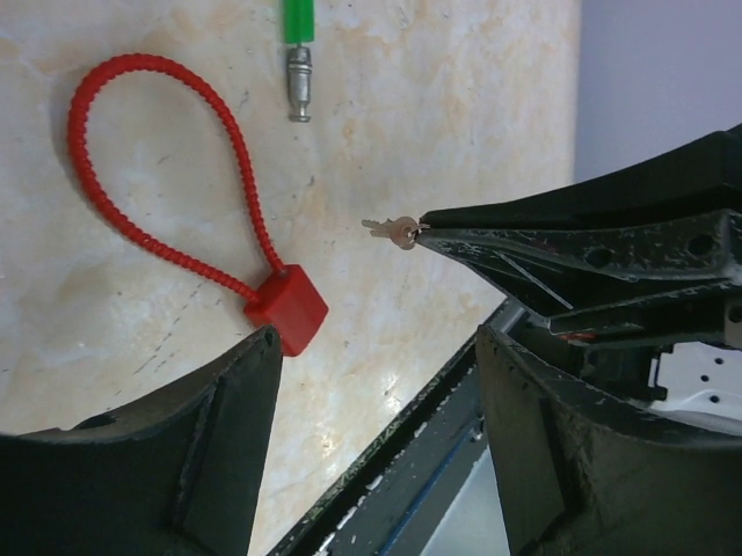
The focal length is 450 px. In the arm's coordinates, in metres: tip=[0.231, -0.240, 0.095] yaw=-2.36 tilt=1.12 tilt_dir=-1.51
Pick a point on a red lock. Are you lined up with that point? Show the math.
Red lock: pixel (292, 306)
Going straight down, the gripper lands at: (225, 307)
Offset right in the image: about 0.023 m
Offset up in the image: about -0.001 m
Image right, in the arm's axes = (cos(yaw), sin(yaw)) = (cos(-2.36), sin(-2.36)) = (-0.710, -0.704)
Image up, in the arm's axes = (-sin(yaw), cos(yaw)) = (0.704, -0.710)
Move = offset right * image right + offset up * image up = 0.023 * (-0.710, -0.704) + (-0.001) * (0.704, -0.710) = (-0.017, -0.015) m
Target = tip + move = (0.231, -0.240) + (-0.017, -0.015) = (0.214, -0.255) m
Distance to move = sqrt((-0.017)^2 + (-0.015)^2) = 0.023 m
Lined up (within 0.02 m)? 0.023 >= 0.02, so no
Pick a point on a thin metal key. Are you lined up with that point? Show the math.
Thin metal key: pixel (400, 231)
Going straight down, the gripper lands at: (225, 307)
Offset right in the image: about 0.066 m
Offset up in the image: about 0.033 m
Image right, in the arm's axes = (cos(yaw), sin(yaw)) = (cos(-2.36), sin(-2.36)) = (-0.710, -0.704)
Image up, in the arm's axes = (-sin(yaw), cos(yaw)) = (0.704, -0.710)
Move = offset right * image right + offset up * image up = 0.066 * (-0.710, -0.704) + 0.033 * (0.704, -0.710) = (-0.024, -0.070) m
Target = tip + move = (0.231, -0.240) + (-0.024, -0.070) = (0.207, -0.310) m
Distance to move = sqrt((-0.024)^2 + (-0.070)^2) = 0.074 m
Lined up (within 0.02 m)? 0.074 >= 0.02, so no
